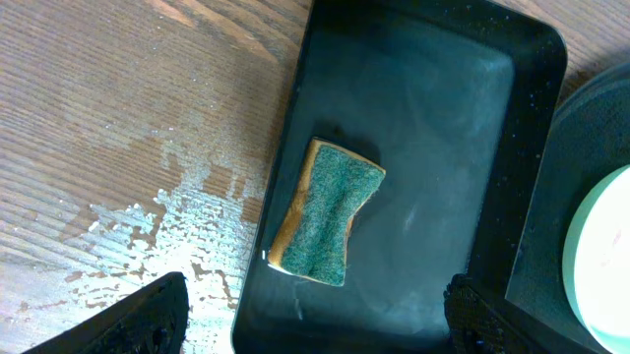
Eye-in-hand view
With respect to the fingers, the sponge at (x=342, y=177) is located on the right.
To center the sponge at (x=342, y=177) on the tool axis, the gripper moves 2 cm right and 2 cm down.
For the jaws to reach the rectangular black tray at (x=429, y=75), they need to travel 9 cm right, 3 cm up and 19 cm forward.
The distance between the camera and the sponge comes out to 21 cm.
